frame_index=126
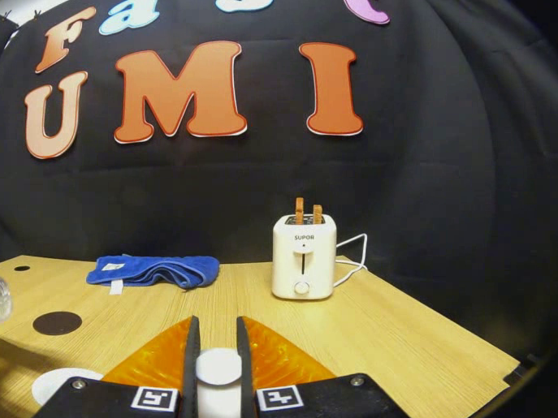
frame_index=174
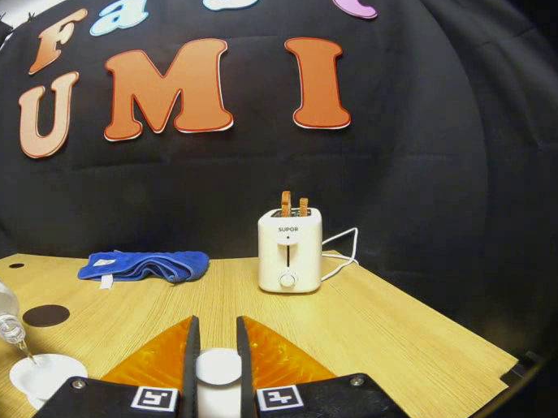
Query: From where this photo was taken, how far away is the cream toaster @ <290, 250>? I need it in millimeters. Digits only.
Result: 468
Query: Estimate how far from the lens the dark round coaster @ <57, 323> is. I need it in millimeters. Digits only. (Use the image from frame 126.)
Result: 298
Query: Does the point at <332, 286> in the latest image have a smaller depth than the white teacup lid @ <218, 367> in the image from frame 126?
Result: no
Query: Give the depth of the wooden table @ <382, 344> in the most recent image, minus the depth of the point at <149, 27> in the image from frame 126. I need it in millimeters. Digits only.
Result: -269
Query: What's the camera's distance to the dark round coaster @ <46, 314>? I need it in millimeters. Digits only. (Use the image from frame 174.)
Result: 302
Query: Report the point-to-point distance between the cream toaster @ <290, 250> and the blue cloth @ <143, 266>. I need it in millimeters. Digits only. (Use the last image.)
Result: 370
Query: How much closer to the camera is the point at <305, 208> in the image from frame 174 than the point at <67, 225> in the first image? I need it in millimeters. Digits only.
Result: 89
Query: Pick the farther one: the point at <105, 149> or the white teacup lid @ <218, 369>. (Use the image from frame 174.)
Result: point at <105, 149>
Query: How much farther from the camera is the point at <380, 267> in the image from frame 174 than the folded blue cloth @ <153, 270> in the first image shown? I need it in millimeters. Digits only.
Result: 150
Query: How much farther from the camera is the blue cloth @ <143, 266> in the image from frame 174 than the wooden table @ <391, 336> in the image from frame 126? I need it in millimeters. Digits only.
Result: 232
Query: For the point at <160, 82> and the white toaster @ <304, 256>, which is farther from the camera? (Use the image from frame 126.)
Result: point at <160, 82>
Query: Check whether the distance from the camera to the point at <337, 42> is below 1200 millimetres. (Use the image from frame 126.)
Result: yes
